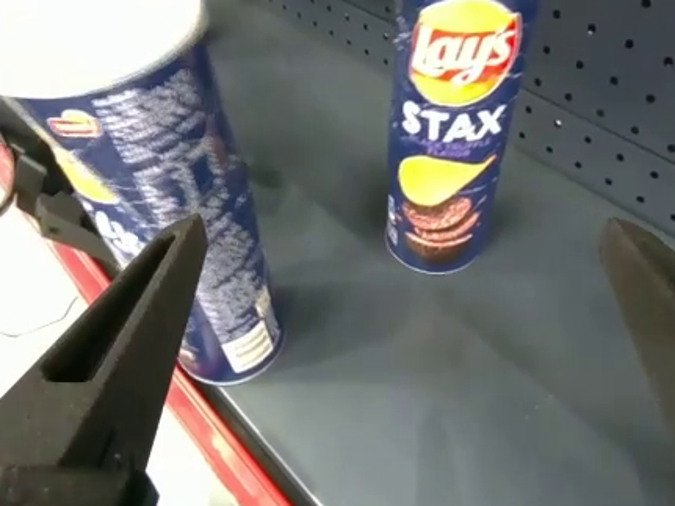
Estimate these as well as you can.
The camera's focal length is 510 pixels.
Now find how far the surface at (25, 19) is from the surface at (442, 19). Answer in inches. Best guess: 5.2 in.
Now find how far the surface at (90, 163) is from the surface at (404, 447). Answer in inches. Best guess: 7.8 in.
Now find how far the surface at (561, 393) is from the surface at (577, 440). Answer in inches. Best guess: 1.0 in.
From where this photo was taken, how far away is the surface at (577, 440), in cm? I'd estimate 25.7 cm.
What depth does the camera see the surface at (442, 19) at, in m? That's 0.188 m.
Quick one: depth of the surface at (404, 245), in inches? Looks like 12.6 in.
